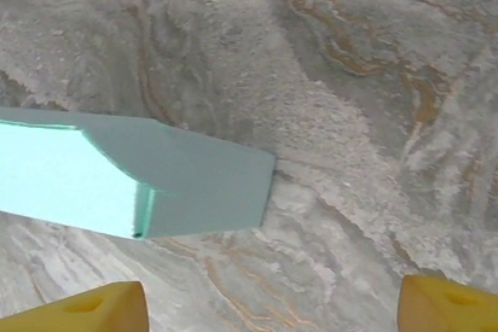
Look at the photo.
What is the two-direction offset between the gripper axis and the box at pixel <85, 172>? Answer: Move 0.070 m to the left and 0.022 m down.
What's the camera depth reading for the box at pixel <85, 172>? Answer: 0.180 m, roughly.
